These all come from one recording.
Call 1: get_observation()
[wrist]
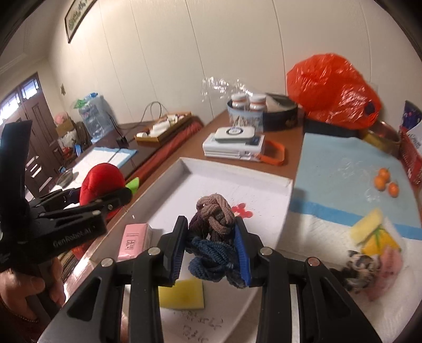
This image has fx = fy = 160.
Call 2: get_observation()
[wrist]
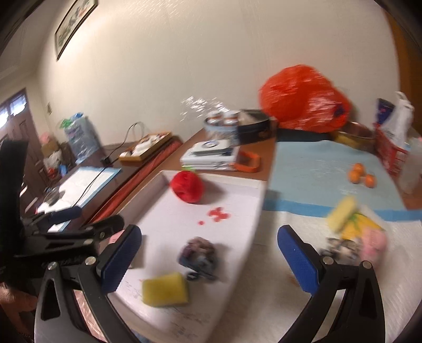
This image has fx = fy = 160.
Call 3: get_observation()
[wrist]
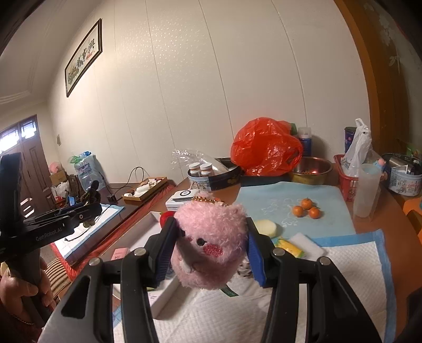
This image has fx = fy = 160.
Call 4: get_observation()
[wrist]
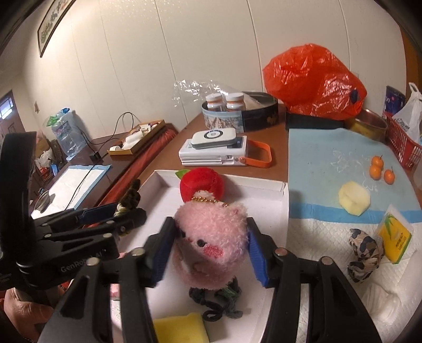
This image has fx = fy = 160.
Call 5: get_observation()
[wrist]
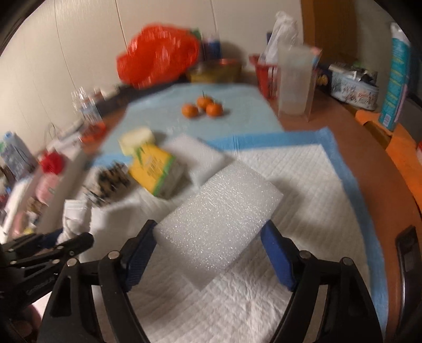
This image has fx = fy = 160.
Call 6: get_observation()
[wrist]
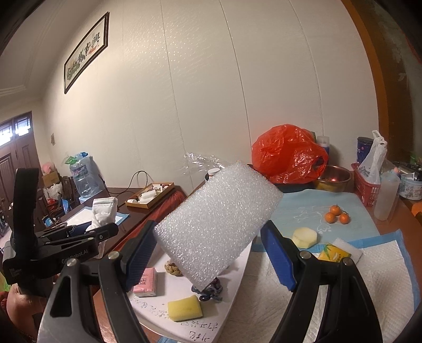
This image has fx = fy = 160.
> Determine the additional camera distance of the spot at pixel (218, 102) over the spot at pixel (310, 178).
11.2 in
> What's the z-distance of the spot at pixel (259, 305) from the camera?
9.0 in
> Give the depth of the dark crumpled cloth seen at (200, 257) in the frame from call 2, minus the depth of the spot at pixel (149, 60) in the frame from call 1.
-20.9 in
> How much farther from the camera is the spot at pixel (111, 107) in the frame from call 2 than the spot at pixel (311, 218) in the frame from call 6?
23.1 in
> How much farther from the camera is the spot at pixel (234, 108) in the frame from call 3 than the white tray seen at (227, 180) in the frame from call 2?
17.3 in
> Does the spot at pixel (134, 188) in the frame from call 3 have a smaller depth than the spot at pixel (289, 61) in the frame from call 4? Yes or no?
No
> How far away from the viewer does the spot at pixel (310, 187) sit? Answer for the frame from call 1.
11.2 in
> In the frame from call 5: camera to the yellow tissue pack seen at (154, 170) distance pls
7.2 in
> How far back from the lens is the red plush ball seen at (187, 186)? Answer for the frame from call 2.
12.4 in
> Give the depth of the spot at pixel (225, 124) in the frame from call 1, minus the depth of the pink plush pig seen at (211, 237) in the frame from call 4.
18.5 in
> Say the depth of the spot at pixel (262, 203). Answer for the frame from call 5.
4.5 in
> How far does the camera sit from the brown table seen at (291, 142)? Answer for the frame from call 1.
16.1 in
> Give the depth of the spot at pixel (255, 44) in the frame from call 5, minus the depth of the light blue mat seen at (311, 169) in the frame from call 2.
5.1 in
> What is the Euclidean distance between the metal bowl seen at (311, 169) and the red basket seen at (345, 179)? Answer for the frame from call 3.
8.3 in
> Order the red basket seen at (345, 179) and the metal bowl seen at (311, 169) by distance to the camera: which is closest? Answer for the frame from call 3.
The red basket
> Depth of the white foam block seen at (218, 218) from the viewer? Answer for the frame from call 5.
4.3 in
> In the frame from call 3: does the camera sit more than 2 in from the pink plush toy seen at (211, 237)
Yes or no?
Yes
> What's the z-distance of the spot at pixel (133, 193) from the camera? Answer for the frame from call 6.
43.7 in
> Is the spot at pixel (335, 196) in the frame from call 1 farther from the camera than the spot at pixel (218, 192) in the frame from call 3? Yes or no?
No
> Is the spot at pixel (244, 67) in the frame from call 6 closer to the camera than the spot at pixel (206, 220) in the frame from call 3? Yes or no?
No
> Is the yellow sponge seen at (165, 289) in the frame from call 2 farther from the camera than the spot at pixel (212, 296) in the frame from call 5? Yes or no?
Yes
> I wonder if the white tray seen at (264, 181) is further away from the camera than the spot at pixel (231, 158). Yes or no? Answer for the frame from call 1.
No
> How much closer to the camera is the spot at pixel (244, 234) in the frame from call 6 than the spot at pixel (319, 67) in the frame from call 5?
10.1 in
